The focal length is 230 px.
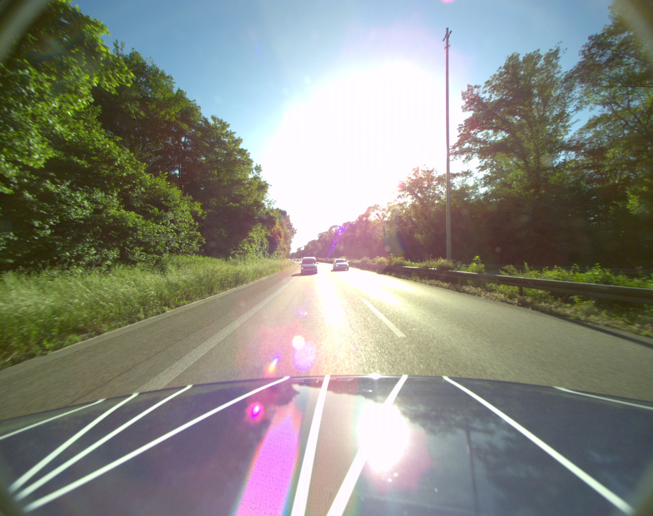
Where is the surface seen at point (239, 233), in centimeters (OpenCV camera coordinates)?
(-964, -294, 2516)

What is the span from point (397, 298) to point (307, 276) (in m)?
13.0

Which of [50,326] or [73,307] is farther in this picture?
[73,307]

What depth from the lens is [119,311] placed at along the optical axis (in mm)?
6063

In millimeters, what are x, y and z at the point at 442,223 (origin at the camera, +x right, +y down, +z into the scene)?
(20844, -6804, 41665)

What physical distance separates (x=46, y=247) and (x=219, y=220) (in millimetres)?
19054

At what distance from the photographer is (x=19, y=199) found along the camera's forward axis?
7.09 meters

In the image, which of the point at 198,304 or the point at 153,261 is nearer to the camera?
the point at 198,304

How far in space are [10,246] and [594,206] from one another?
4219 cm

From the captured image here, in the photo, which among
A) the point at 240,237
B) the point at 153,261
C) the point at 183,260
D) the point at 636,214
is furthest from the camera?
the point at 240,237

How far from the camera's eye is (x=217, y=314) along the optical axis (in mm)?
7359

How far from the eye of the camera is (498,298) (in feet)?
26.6

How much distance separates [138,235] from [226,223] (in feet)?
45.4

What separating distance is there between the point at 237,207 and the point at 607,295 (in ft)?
81.1

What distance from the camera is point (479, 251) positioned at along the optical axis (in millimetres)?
33294

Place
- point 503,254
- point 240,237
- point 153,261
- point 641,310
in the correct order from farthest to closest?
point 503,254 → point 240,237 → point 153,261 → point 641,310

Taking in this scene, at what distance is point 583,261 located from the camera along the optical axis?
2071 cm

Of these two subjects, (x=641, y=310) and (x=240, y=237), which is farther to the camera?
(x=240, y=237)

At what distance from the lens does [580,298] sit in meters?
5.53

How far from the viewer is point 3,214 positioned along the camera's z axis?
6642 millimetres

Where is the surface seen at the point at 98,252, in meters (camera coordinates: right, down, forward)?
(-8.93, -0.30, 8.95)

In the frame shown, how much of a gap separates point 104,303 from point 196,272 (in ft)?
19.3

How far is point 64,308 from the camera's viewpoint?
16.8ft
